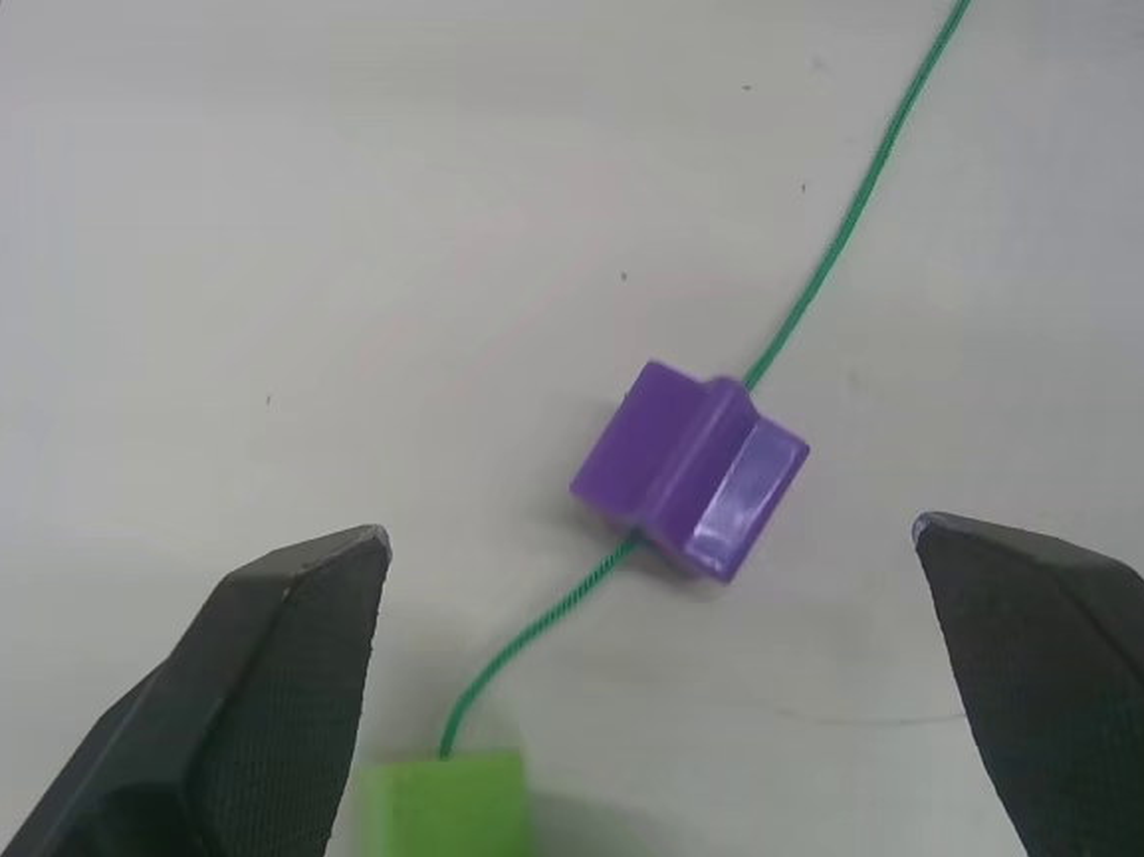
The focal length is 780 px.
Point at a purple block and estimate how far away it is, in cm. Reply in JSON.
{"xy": [686, 467], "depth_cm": 13.2}
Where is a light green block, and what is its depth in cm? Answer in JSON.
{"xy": [445, 824], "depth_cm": 12.5}
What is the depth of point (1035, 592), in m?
0.08
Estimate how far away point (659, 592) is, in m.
0.15
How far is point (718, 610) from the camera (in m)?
0.15
